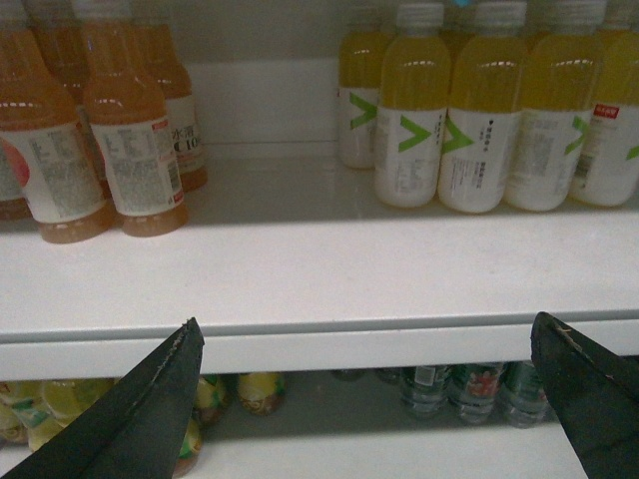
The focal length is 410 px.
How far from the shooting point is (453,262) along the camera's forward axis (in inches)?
13.30

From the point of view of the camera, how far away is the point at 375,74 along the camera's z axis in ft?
1.469

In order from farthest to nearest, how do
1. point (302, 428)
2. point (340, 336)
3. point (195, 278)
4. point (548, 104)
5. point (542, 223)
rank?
point (302, 428)
point (542, 223)
point (548, 104)
point (195, 278)
point (340, 336)

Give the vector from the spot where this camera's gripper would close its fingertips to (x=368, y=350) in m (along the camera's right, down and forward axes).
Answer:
(0.019, 0.048, 0.181)

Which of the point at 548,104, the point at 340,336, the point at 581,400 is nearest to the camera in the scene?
the point at 581,400

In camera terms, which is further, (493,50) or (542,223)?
(542,223)

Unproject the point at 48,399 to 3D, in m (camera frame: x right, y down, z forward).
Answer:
(-0.262, 0.141, 0.375)

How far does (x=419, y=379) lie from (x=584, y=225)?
0.852 feet

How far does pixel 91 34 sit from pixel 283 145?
0.276 m

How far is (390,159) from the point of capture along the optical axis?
394 millimetres

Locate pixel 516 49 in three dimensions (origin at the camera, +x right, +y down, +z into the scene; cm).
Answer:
(15.9, -17.0, 34.0)

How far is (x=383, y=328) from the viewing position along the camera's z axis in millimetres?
281

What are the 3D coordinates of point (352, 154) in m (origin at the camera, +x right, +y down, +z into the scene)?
(0.030, -0.119, 0.507)

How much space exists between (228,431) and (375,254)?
1.103 ft

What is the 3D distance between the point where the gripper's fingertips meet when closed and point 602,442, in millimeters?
52

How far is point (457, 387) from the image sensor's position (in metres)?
0.524

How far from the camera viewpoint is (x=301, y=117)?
1.768ft

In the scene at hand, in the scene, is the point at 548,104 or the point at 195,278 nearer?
the point at 195,278

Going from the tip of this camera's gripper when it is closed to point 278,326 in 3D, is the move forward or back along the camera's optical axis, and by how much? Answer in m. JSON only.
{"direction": "forward", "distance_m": 0.176}

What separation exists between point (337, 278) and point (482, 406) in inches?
12.96

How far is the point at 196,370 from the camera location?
96mm

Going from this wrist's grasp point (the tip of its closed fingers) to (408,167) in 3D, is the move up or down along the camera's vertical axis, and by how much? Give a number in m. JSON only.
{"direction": "up", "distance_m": 0.102}

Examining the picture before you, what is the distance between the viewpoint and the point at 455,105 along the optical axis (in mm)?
368

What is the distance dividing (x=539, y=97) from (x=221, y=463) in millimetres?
524

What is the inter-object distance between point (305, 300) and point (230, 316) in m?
0.054

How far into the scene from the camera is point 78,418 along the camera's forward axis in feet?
0.225
